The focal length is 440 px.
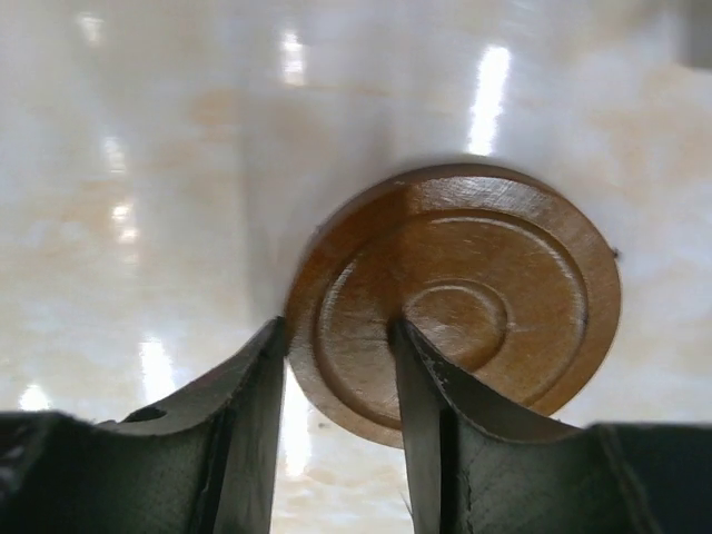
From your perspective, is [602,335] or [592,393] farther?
[592,393]

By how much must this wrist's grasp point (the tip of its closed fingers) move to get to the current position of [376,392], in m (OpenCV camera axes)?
(0.011, 0.025, 0.013)

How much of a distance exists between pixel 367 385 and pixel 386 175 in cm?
7.7

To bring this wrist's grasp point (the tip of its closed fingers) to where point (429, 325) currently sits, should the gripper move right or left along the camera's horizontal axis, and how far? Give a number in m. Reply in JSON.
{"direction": "right", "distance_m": 0.028}

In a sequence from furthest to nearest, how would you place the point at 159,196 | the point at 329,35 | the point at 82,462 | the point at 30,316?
1. the point at 30,316
2. the point at 159,196
3. the point at 329,35
4. the point at 82,462

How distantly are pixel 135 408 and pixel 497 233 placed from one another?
0.154 metres

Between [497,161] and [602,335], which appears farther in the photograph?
[602,335]

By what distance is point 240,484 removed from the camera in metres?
0.074

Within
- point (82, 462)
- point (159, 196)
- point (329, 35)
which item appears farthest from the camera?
point (159, 196)

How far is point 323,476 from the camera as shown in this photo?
7.64 inches

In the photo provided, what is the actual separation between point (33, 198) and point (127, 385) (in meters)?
0.076

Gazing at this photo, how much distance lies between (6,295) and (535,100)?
18.2 cm

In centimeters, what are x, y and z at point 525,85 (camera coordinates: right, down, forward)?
(4.6, -5.0, 11.8)

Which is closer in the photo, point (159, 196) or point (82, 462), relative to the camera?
point (82, 462)

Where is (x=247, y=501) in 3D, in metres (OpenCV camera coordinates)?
(-0.020, 0.044, 0.082)

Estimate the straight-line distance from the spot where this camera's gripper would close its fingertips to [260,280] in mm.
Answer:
33

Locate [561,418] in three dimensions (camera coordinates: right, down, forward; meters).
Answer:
(0.084, 0.061, 0.177)

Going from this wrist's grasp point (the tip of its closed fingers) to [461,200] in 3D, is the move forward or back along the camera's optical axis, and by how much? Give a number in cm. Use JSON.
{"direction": "back", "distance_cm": 2.2}

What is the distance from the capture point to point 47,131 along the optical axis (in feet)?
0.404

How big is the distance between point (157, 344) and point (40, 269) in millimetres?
45

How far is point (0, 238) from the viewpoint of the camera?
139mm

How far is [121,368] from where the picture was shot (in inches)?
6.47

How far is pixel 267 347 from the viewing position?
0.384 ft

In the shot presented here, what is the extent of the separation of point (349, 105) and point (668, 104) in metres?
0.088

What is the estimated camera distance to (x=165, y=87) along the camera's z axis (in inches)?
4.64

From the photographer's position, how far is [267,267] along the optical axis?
144 mm

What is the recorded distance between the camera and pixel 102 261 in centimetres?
14.3
